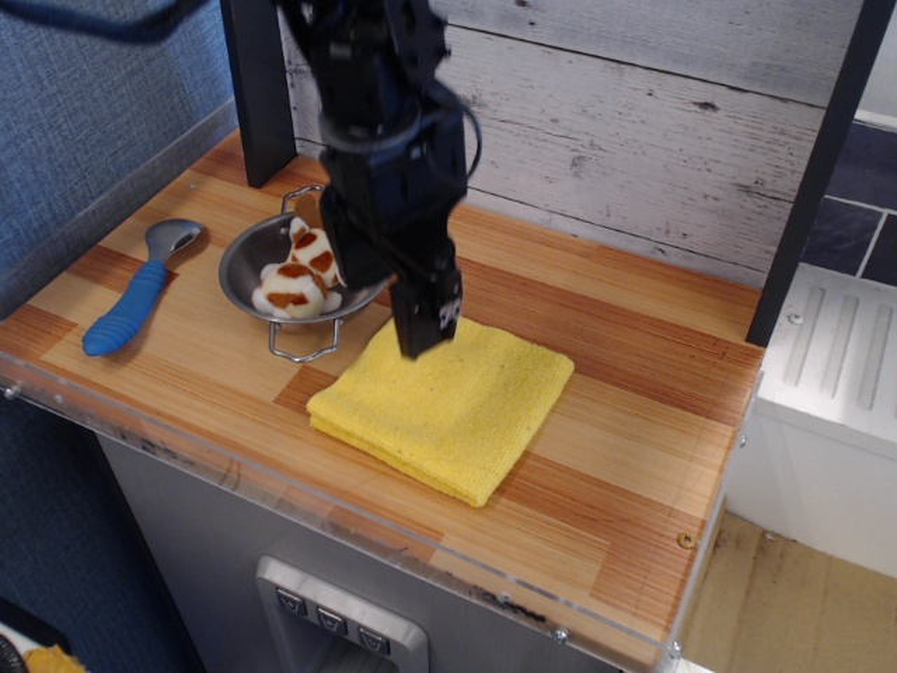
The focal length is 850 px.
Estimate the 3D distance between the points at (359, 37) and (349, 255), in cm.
12.7
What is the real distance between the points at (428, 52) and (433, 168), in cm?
4.9
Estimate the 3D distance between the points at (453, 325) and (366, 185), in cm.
8.1
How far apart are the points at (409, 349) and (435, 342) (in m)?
0.016
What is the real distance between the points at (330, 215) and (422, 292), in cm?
6.9
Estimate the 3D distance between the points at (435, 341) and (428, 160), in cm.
8.7
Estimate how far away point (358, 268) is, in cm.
41.6
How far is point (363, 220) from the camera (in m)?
0.356
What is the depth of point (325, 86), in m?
0.314
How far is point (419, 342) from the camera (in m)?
0.374
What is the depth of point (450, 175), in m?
0.355
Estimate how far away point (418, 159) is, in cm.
34.0
